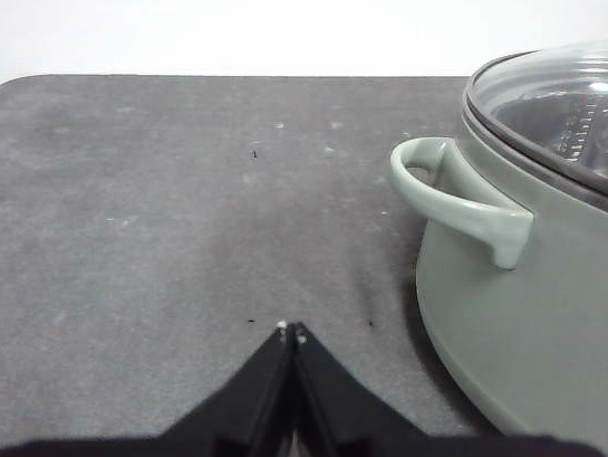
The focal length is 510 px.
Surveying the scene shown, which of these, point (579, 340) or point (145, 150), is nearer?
point (579, 340)

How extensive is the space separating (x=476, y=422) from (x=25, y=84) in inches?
27.22

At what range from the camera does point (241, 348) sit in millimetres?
288

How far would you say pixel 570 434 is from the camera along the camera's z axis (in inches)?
7.65

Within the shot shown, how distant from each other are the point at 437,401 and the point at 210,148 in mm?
351

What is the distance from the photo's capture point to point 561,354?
19.0 cm

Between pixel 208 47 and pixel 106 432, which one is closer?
pixel 106 432

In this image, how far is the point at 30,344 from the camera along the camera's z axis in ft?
0.931

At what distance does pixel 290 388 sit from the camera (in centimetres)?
11.3

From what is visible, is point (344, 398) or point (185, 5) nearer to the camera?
point (344, 398)

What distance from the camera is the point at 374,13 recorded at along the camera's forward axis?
71.9cm

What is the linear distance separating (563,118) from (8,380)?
1.111ft

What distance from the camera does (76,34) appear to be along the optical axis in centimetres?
69.6

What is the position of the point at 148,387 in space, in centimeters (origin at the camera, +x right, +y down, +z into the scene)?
(-8.1, 8.3, 26.2)

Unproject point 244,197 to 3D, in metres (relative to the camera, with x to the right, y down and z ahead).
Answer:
(-0.051, -0.027, 0.435)

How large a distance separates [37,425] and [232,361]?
0.099 metres

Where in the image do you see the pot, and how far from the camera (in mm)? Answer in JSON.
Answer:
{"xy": [529, 294], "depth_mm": 196}

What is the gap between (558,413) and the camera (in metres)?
0.196
